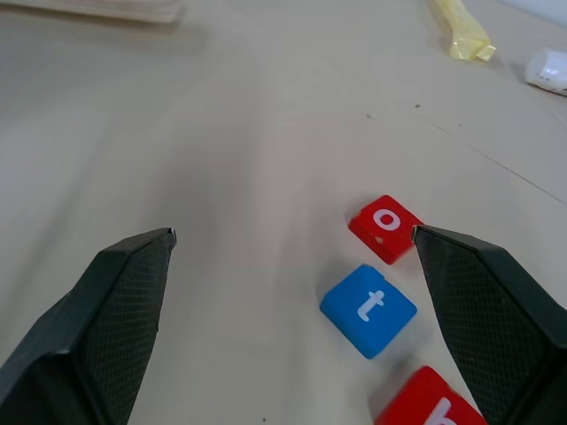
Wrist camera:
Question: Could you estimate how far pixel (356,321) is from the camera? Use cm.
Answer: 14.9 cm

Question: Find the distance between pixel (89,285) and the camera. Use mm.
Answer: 65 mm

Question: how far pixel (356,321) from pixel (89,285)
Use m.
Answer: 0.113 m

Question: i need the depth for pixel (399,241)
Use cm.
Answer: 18.1 cm

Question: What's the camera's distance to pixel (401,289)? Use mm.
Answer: 176 mm

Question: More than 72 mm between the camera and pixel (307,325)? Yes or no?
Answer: Yes

